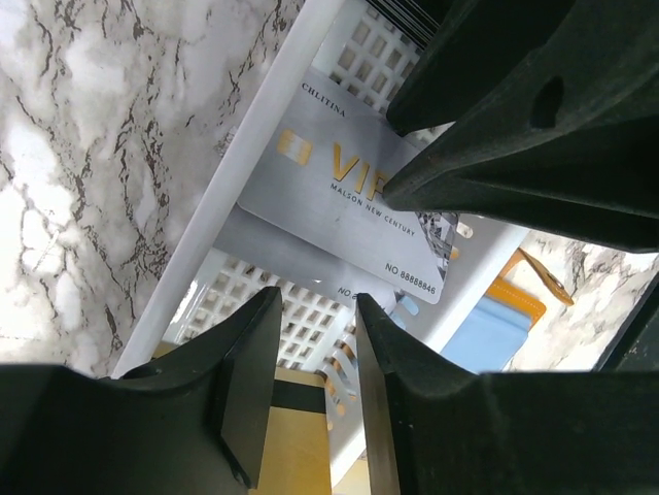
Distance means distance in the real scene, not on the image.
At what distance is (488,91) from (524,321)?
145 millimetres

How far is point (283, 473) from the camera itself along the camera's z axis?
0.518 feet

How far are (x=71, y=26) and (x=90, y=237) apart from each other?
67 mm

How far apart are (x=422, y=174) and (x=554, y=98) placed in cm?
5.0

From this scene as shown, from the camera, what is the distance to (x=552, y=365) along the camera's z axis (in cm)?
26.5

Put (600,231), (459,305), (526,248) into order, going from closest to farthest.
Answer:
(600,231), (459,305), (526,248)

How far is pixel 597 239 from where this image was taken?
10.8 centimetres

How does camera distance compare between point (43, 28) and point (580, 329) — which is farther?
point (580, 329)

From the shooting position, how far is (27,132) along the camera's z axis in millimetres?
124

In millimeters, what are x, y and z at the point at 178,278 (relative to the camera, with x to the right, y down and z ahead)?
(-45, 8, 117)

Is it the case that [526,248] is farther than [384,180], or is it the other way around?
[526,248]

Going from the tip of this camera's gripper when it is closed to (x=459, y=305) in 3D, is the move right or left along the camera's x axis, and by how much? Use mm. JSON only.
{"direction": "right", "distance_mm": 56}

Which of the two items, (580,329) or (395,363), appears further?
(580,329)

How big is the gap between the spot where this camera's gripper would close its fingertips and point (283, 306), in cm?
3.6

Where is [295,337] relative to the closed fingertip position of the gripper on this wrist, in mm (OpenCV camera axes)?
(-11, 21, 38)

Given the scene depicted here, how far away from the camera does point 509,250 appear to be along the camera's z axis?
0.152 metres

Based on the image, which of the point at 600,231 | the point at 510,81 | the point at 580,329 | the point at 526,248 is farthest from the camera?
the point at 580,329

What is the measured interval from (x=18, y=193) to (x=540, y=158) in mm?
156

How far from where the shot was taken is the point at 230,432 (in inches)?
3.30

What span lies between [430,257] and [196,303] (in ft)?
0.314

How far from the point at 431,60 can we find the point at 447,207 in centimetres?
4.4

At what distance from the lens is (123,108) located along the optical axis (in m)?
0.130

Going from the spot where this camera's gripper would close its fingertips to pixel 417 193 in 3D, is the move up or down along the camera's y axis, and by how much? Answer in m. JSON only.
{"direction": "up", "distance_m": 0.037}

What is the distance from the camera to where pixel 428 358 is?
0.277 ft

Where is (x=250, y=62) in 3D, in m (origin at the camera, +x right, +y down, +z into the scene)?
(-0.028, -0.064, 0.135)

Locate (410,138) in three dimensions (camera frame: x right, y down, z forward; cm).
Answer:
(3.0, -4.4, 15.6)

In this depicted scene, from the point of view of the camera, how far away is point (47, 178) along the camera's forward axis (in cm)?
13.1
